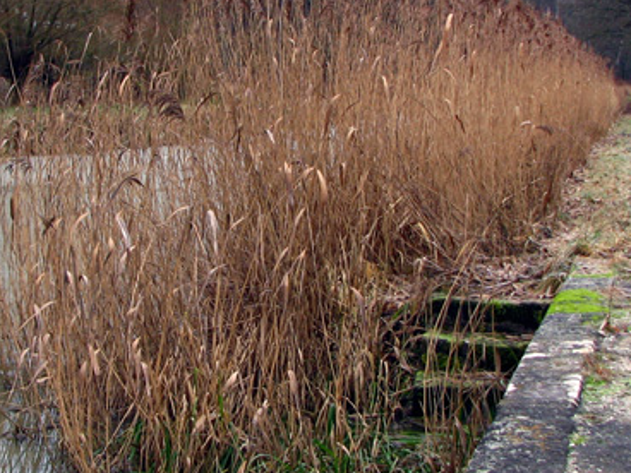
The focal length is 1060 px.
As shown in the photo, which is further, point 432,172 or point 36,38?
point 36,38

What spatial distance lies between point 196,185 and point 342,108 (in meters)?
0.79

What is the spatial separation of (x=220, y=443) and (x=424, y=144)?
208 cm

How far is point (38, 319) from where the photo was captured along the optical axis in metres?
3.96

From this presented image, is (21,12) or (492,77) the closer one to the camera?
(492,77)

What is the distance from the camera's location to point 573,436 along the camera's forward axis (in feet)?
9.33

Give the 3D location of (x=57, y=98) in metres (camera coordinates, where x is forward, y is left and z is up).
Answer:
(4.20, 1.04, 0.56)

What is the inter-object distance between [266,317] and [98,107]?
1133mm

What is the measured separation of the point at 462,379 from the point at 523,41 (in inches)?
200

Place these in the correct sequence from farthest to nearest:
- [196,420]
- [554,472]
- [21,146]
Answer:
[21,146], [196,420], [554,472]

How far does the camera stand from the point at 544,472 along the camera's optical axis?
8.68 ft

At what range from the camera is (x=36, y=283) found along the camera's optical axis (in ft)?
12.7

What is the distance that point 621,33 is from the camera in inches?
1302

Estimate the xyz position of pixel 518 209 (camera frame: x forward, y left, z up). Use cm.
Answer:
(580, -110, 15)

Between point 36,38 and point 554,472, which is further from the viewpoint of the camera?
point 36,38

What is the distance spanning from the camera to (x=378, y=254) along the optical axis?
4.74m

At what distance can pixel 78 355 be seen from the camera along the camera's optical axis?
379 cm

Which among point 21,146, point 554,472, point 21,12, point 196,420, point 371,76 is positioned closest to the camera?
point 554,472

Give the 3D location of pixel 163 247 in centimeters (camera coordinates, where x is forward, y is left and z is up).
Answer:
(391, 56, -4)

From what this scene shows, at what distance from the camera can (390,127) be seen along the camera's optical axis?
485 centimetres

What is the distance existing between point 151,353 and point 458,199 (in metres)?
2.01

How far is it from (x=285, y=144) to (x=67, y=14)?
17.0 m

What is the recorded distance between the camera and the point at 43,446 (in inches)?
160
